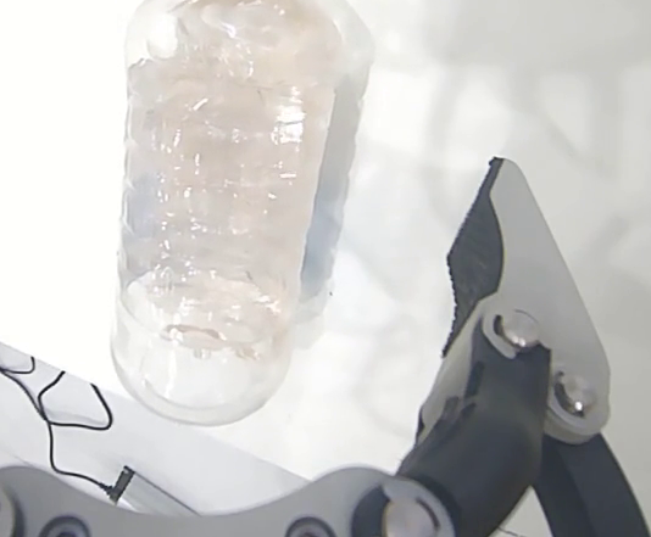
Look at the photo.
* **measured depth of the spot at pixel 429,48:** 0.188 m.
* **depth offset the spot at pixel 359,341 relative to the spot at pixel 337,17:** 0.065 m.
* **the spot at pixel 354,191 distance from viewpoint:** 0.219 m.
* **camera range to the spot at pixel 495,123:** 0.197 m.
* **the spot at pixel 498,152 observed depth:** 0.201 m.
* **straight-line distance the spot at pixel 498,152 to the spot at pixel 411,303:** 0.067 m.
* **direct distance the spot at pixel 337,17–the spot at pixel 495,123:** 0.061 m.
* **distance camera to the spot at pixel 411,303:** 0.237 m.
